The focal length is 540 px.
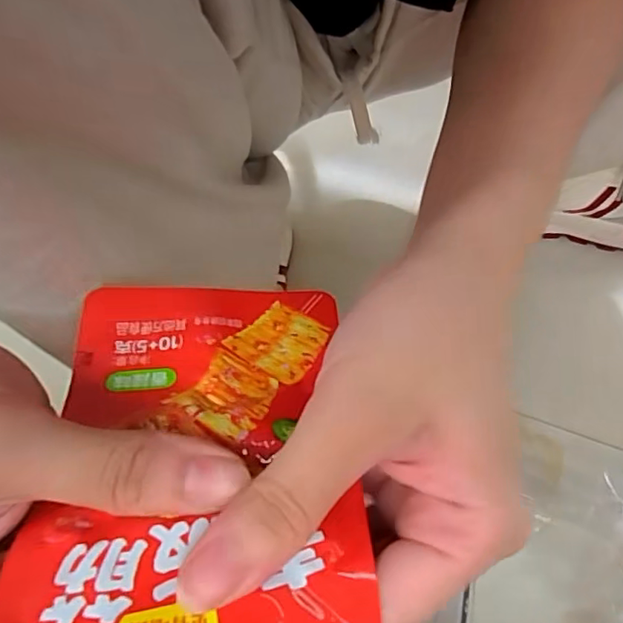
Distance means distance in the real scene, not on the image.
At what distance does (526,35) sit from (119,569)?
0.230m

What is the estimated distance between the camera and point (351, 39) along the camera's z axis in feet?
1.229

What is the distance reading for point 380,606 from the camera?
12.4 centimetres

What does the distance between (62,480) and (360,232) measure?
0.459 meters

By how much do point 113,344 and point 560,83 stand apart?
0.587 ft

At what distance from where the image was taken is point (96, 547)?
0.133 meters

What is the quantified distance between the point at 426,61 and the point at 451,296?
13.39 inches

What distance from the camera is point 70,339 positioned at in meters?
0.203

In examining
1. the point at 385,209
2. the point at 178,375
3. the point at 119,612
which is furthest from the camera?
the point at 385,209

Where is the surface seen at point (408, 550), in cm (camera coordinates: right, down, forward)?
(2.5, 6.0, 12.9)

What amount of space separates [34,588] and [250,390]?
0.241 feet

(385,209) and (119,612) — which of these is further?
(385,209)

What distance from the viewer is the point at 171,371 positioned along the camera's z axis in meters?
0.181

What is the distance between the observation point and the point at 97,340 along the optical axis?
0.619ft

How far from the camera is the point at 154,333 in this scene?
190mm

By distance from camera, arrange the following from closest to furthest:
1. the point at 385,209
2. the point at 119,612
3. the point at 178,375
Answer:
the point at 119,612 < the point at 178,375 < the point at 385,209

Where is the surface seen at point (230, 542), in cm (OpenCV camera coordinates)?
(-1.7, 5.3, 12.4)

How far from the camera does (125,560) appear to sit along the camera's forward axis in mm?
130

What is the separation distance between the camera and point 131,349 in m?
0.187

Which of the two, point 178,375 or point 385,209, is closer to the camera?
point 178,375

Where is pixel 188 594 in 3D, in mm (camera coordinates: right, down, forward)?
(-25, 62, 119)

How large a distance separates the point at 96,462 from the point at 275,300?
3.50 inches
